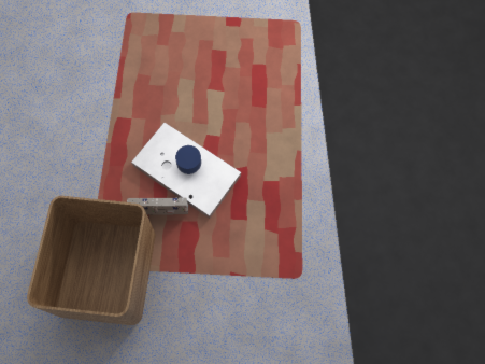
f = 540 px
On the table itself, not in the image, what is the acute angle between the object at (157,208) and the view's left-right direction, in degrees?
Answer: around 1°
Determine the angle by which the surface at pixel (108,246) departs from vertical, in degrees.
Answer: around 90°
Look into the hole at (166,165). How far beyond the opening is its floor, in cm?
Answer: around 1.0 cm
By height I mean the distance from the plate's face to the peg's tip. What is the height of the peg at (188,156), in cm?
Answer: around 3.3 cm
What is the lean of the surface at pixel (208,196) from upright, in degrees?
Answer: around 90°
